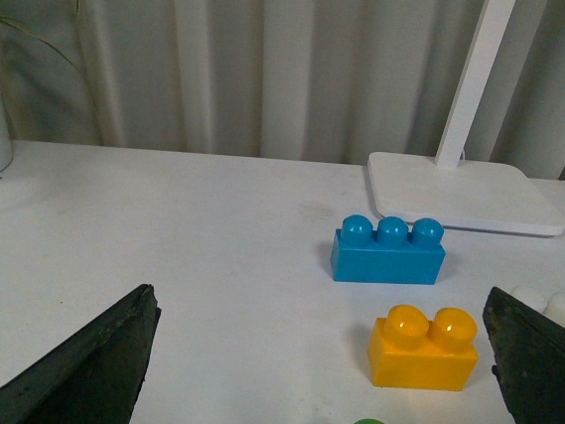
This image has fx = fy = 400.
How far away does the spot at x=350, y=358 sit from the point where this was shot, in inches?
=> About 12 in.
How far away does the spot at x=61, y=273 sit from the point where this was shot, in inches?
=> About 14 in.
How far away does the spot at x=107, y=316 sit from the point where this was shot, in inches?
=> About 3 in.
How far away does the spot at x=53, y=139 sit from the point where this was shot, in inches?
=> About 26 in.
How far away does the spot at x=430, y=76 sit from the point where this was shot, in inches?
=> About 23 in.
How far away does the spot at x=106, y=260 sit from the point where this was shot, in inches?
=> About 15 in.
